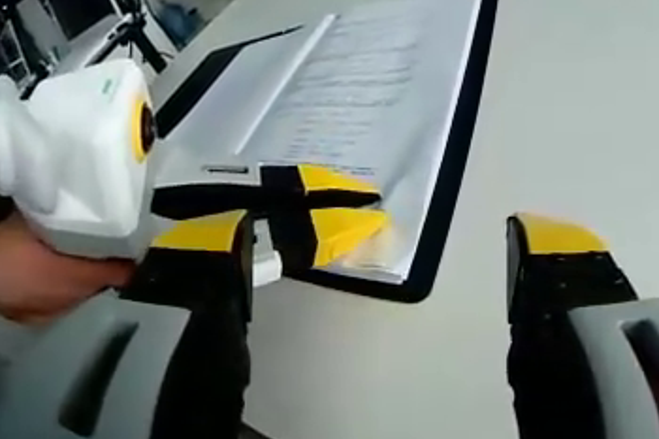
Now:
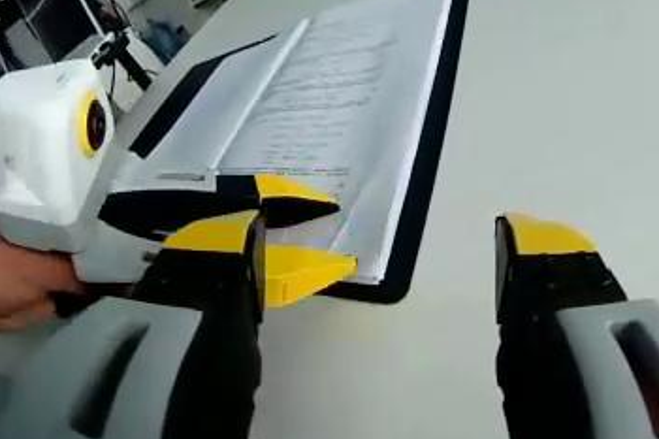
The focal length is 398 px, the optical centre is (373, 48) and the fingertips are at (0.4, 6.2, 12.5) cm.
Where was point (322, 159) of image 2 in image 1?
[348, 156]
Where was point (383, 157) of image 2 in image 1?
[411, 157]
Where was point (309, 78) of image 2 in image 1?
[335, 75]
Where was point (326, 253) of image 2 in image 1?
[354, 250]
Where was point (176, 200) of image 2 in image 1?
[220, 193]
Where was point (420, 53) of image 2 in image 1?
[449, 57]
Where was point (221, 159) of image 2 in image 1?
[241, 150]
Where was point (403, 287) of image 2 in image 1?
[426, 286]
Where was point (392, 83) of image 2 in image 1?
[420, 85]
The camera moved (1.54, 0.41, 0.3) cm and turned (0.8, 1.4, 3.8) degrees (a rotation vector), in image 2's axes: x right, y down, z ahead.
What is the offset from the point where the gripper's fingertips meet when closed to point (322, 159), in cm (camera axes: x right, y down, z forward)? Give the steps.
Same point in image 1: (348, 156)
Lens distortion: small
Corrected for the turn = (348, 156) rotated by (-0.8, -1.4, -3.8) degrees = (346, 164)
Shift in x = 346 − 322 = 24 px
Pixels from centre = 346 − 373 = -27 px
Depth = (focal length × move right − pixels from centre × move ahead) / shift = (398 × 1.54 − (-27) × 0.3) / 24 = (612.92 − (-8.1)) / 24 = 621.02 / 24 = 25.9 cm
Right of the camera ≈ -3.4 cm
Down from the camera ≈ 7.4 cm
From the fingertips = (right, down, depth) − fingertips = (-3.4, 7.4, 25.9) − (0.4, 6.2, 12.5) = (-3.8, 1.2, 13.4) cm
Is that point where the fingertips would close? no
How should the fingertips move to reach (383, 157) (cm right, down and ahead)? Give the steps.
Same point in image 1: (411, 157)
Lens distortion: small
Corrected for the turn = (411, 157) rotated by (-0.8, -1.4, -3.8) degrees = (409, 160)
Shift in x = 409 − 383 = 26 px
Pixels from centre = 409 − 373 = 36 px
Depth = (focal length × move right − pixels from centre × move ahead) / shift = (398 × 1.54 − 36 × 0.3) / 26 = (612.92 − 10.8) / 26 = 602.12 / 26 = 23.2 cm
Right of the camera = (x − centre x) × depth / focal length = (383 − 373) × 23.2 / 398 = 0.6 cm
Down from the camera = (y − centre y) × depth / focal length = (157 − 48) × 23.2 / 398 = 6.4 cm
From the fingertips = (right, down, depth) − fingertips = (0.6, 6.4, 23.2) − (0.4, 6.2, 12.5) = (0.2, 0.2, 10.7) cm
Is that point where the fingertips would close? no
